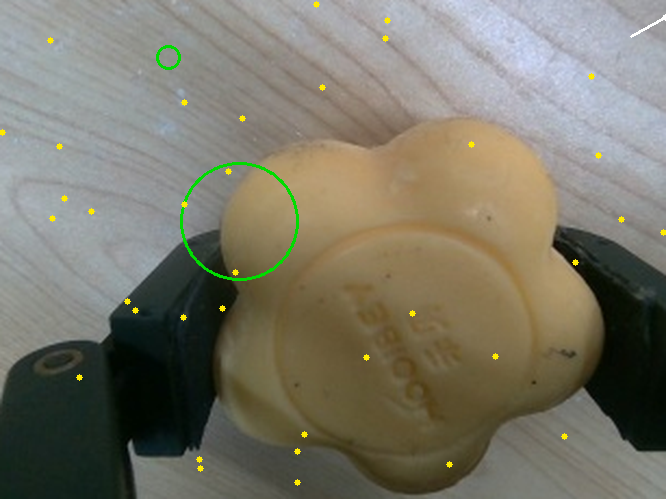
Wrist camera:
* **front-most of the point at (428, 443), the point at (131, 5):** the point at (428, 443)
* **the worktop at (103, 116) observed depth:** 94 millimeters
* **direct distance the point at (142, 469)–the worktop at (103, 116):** 86 millimeters
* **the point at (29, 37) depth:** 90 millimeters
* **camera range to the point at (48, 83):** 93 millimeters
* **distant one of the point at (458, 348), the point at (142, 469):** the point at (142, 469)
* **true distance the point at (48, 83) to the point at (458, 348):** 89 millimeters
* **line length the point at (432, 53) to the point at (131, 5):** 56 millimeters
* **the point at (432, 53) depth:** 86 millimeters
